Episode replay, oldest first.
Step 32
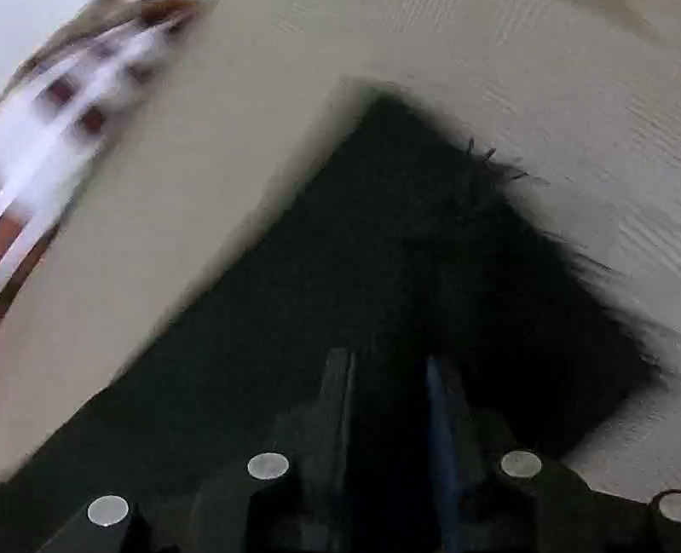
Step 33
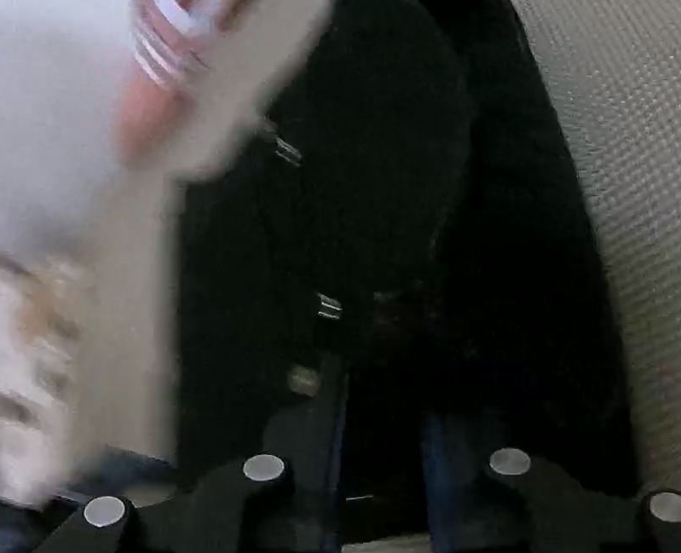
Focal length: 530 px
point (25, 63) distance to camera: 717 mm
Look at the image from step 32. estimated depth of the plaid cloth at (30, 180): 486 mm
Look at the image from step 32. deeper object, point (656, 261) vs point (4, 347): point (4, 347)
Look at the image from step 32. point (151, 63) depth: 490 mm
